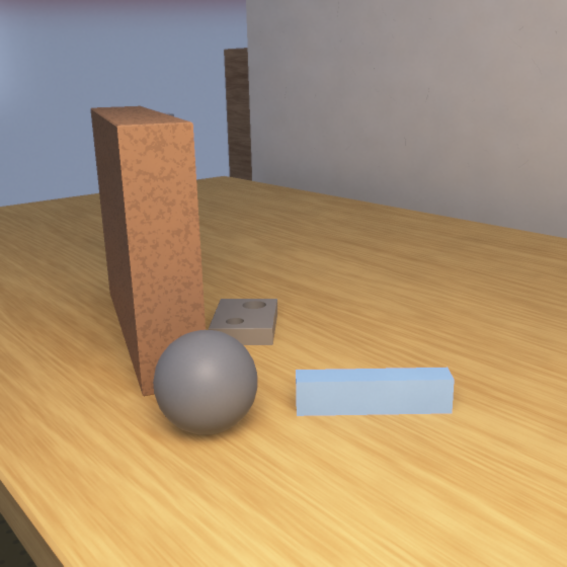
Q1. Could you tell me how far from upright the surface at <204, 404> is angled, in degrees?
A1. Approximately 1 deg.

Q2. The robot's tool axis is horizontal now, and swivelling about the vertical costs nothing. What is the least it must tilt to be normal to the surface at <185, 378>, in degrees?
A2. Approximately 28 deg.

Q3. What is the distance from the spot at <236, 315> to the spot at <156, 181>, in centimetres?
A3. Approximately 15.7 cm.

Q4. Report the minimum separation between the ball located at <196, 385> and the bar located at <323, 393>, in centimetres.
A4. Approximately 2.3 cm.

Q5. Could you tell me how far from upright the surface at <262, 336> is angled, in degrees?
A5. Approximately 0 deg.

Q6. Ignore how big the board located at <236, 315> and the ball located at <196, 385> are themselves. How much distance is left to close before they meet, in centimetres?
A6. Approximately 8.9 cm.

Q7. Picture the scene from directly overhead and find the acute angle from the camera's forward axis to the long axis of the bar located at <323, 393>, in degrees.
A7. Approximately 89 deg.

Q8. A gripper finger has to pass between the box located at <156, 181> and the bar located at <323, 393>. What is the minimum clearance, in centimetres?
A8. Approximately 6.0 cm.

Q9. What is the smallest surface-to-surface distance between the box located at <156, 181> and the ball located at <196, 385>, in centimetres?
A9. Approximately 2.3 cm.

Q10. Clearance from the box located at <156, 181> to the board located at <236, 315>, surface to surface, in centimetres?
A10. Approximately 1.5 cm.

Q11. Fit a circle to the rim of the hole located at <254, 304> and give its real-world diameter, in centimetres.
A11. Approximately 1.9 cm.

